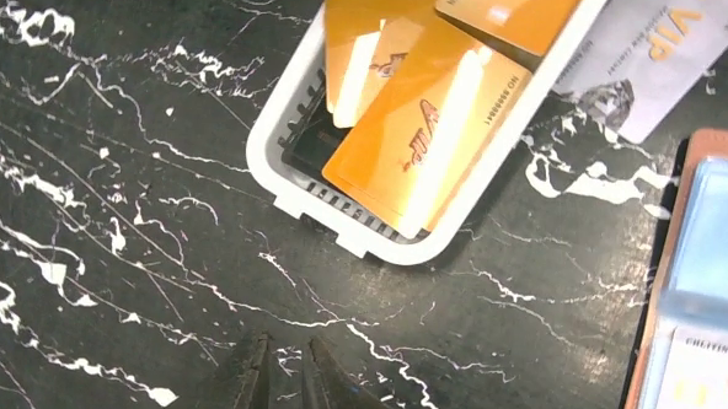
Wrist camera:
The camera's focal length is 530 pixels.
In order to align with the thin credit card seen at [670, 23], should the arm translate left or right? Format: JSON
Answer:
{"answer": "right"}
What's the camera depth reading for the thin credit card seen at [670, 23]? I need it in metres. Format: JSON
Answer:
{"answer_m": 0.245}
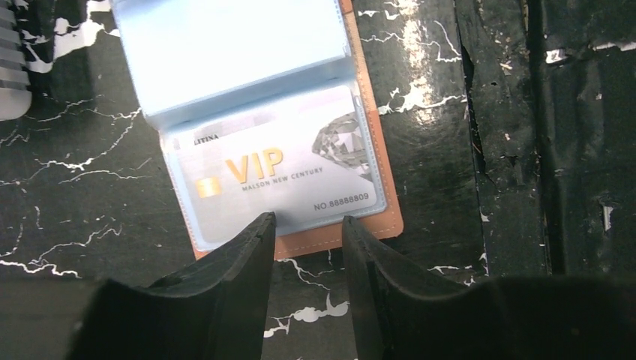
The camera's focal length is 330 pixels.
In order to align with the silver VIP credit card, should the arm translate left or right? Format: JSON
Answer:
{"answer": "left"}
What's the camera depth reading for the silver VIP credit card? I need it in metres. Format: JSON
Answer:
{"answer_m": 0.147}
